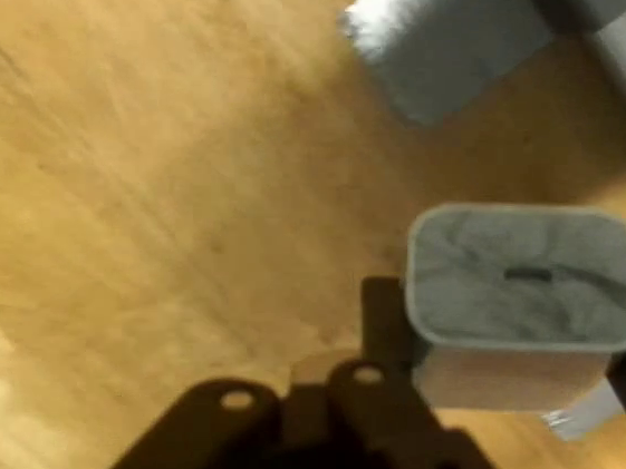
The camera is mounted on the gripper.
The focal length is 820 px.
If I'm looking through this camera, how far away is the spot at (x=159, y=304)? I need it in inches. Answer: 12.5 in.
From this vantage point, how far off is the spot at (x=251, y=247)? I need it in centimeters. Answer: 30.7 cm.
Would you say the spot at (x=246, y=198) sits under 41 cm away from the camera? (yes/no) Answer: Yes.
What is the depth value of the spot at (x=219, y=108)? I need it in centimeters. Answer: 29.2 cm.
